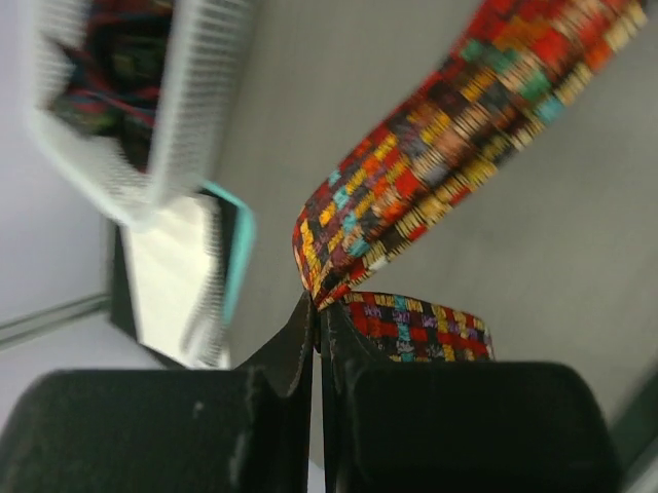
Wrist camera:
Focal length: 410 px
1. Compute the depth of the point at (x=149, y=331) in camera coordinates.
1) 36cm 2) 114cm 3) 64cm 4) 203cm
3
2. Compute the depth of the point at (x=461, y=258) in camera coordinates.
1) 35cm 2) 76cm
1
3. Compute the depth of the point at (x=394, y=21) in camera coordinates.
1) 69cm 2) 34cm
2
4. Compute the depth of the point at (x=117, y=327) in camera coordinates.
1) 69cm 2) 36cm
1
